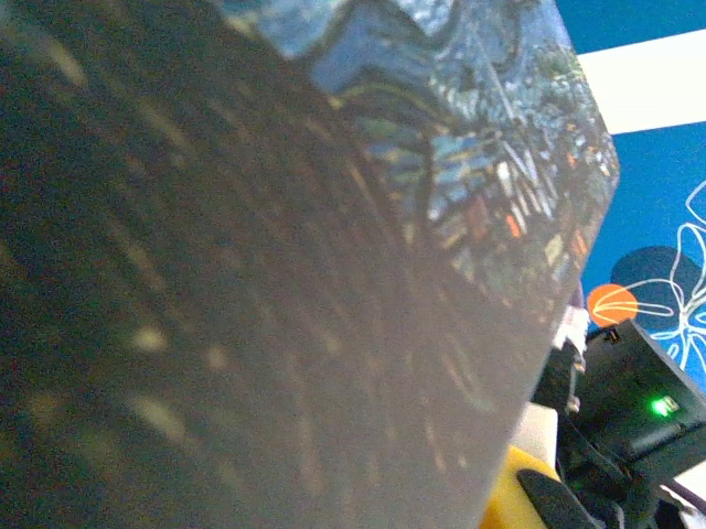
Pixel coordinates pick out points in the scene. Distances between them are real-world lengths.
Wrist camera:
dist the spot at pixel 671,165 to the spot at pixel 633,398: 18.7 in.
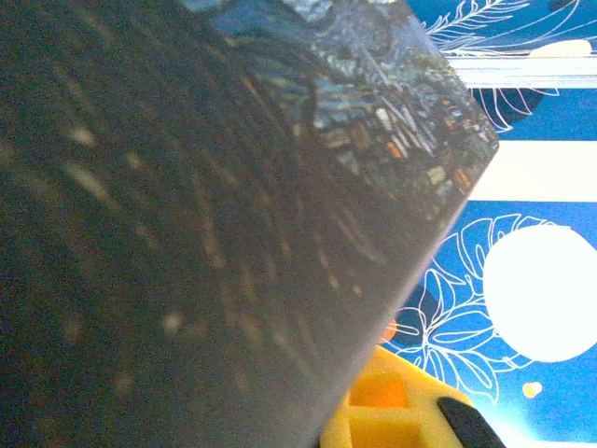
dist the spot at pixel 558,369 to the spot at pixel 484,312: 6.2 in.
